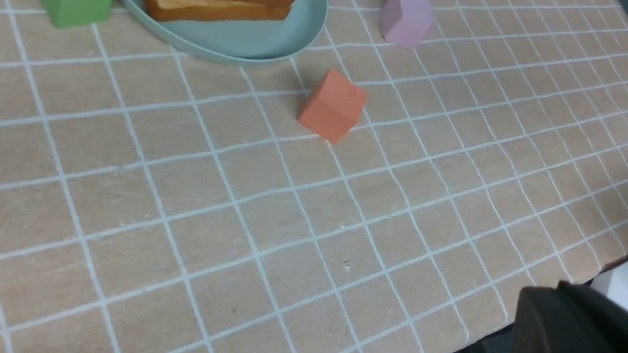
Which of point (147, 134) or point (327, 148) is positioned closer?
point (147, 134)

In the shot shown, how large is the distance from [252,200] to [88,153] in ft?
0.35

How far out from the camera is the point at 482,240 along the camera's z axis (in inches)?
18.97

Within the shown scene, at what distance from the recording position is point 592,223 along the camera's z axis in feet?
1.87

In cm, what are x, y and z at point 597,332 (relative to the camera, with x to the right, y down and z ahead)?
(4.8, 2.7, 9.6)

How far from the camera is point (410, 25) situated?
0.52m

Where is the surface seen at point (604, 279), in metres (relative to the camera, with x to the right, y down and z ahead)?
(0.277, 0.099, 0.537)

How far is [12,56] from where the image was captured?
35.6cm

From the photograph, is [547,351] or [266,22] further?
[266,22]

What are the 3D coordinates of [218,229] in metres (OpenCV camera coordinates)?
(-0.061, 0.034, 0.368)

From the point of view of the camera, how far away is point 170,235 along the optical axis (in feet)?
1.15

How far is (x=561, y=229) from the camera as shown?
542mm

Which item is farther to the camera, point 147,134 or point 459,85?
point 459,85

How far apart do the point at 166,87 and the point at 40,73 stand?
77mm

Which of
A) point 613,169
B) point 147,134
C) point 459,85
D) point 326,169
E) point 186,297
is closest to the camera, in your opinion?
point 186,297

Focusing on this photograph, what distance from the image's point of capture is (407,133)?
19.62 inches

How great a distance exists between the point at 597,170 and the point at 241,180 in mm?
428

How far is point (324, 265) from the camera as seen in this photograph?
0.39 m

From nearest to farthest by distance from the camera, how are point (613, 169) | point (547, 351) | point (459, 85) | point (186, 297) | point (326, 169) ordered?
point (547, 351) → point (186, 297) → point (326, 169) → point (459, 85) → point (613, 169)

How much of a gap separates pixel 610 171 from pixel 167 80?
1.629 feet

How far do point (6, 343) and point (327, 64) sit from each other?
0.32 meters

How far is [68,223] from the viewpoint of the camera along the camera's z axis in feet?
1.07

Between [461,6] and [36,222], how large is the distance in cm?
50.0
